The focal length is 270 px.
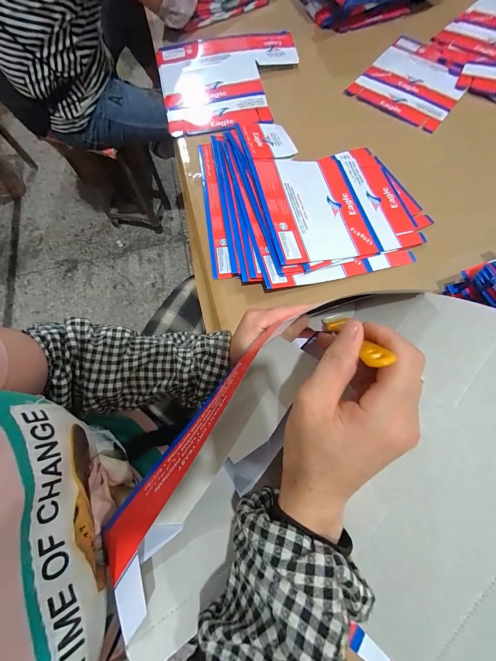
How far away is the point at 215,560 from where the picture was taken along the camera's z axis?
208 mm

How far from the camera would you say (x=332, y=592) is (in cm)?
13.6

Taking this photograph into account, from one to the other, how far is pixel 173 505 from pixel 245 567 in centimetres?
8.7

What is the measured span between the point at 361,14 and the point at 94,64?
743mm

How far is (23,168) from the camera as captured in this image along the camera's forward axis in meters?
1.670

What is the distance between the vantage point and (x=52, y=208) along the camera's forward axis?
1540mm

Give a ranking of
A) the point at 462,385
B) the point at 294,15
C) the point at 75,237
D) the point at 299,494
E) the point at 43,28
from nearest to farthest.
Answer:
the point at 299,494 → the point at 462,385 → the point at 43,28 → the point at 294,15 → the point at 75,237

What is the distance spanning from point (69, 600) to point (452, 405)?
0.868 feet

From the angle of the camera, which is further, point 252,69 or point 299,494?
point 252,69

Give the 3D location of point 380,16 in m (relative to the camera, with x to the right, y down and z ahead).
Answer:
(0.367, -0.870, 0.745)

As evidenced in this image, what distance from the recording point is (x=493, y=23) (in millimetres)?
690

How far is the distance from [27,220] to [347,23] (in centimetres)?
170.5

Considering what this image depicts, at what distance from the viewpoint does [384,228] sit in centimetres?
51.8

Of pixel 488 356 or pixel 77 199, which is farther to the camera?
pixel 77 199

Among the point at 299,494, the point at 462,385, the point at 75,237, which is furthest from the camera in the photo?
the point at 75,237

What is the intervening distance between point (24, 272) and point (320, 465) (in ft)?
5.737

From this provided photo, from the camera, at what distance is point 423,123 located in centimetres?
62.0

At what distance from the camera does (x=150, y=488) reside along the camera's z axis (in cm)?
22.6

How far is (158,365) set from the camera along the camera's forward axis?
302 mm

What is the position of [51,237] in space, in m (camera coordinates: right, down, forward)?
(-1.073, -0.508, 1.468)

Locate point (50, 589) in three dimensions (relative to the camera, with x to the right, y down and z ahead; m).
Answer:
(-0.110, 0.145, 0.150)

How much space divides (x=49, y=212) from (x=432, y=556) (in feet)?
6.605

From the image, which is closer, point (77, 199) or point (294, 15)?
point (294, 15)
